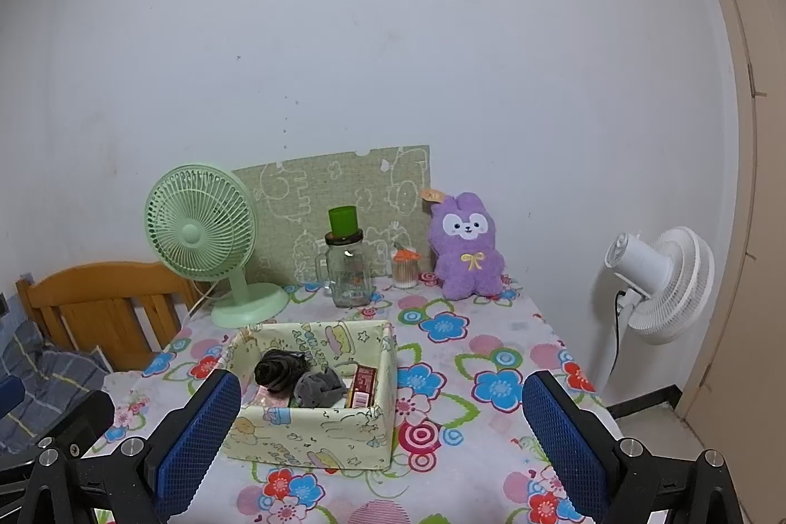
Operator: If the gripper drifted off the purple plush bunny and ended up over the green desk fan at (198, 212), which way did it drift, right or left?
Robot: Left
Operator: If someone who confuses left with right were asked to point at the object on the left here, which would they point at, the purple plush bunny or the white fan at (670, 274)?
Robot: The white fan
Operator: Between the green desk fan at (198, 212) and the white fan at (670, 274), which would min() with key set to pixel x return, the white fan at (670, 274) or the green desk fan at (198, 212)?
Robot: The green desk fan
